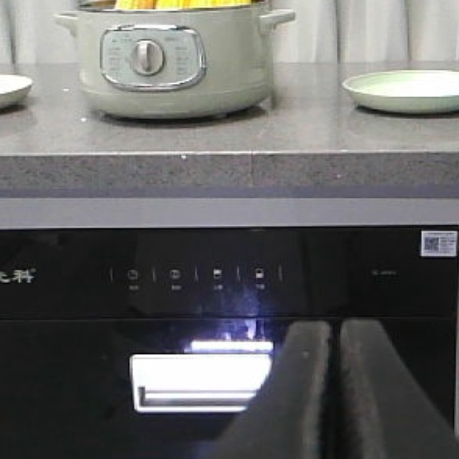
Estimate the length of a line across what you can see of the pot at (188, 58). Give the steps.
True span: about 23.1 cm
Edge pixels: (79, 60), (271, 58)
Span in the image = sqrt((271 - 79)^2 + (60 - 58)^2) = 192 px
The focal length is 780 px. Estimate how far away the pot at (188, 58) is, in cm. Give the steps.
Distance from the camera = focal length * true span / span in the image = 780 * 23.1 / 192 = 93.8 cm
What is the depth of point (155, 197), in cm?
83.9
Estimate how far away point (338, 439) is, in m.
0.109
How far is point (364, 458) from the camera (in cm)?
8.4
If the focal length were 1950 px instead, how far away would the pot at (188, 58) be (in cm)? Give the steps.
Distance from the camera = focal length * true span / span in the image = 1950 * 23.1 / 192 = 234.6 cm
